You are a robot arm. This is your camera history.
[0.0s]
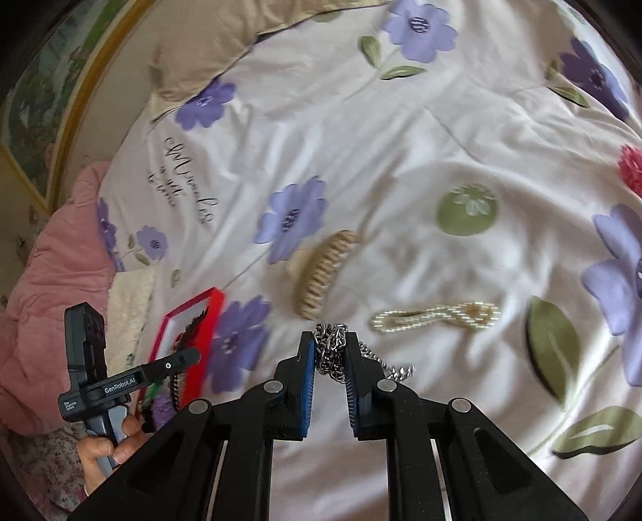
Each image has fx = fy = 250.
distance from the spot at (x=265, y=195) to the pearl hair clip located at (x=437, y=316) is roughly 41.2 cm
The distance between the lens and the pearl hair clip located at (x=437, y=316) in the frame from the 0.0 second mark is 18.7 cm.
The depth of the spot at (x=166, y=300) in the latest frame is 57.7 cm.
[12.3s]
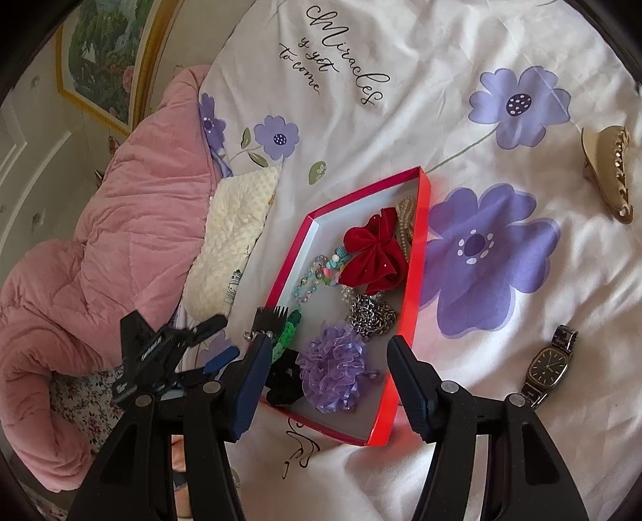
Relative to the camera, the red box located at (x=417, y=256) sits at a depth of 20.7 cm.
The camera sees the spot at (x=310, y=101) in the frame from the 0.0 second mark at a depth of 40.8 cm.
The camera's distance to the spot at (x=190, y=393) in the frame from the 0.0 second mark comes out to 28.5 cm.
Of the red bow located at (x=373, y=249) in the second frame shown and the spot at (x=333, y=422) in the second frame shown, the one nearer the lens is the spot at (x=333, y=422) in the second frame shown.
